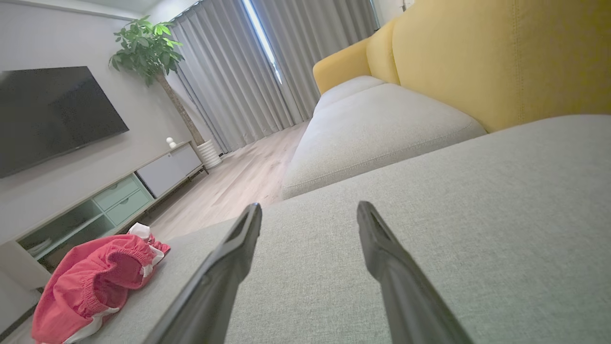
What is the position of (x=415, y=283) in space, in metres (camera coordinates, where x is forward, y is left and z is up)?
(0.066, -0.031, -0.026)

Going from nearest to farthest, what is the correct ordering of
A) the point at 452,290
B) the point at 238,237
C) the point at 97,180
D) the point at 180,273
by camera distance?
the point at 238,237 < the point at 452,290 < the point at 180,273 < the point at 97,180

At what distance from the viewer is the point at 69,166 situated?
1.998 m

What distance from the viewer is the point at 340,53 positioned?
8.431 feet

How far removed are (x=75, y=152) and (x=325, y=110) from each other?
2319 millimetres

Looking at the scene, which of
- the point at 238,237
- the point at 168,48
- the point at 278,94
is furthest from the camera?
the point at 278,94

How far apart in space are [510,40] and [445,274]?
0.509 metres

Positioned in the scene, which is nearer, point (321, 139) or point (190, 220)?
point (321, 139)

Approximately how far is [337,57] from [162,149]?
7.894 feet

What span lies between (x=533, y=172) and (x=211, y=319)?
357 mm

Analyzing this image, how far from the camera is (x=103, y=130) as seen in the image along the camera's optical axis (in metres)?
2.275

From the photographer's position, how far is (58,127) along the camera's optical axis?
191.3 cm

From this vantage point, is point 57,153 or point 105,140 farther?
point 105,140

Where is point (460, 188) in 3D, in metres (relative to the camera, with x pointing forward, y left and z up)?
(0.288, -0.192, 0.003)

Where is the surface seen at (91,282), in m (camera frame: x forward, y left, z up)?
(0.341, 0.321, -0.137)

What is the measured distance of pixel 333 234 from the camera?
306mm

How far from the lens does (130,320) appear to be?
334 mm

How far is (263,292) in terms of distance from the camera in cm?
27.0

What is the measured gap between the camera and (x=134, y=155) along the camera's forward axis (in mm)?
2621

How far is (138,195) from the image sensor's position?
2.160 meters

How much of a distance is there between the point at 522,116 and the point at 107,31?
3.979 m

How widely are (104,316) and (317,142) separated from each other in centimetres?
68.7

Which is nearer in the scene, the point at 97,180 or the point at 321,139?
the point at 321,139
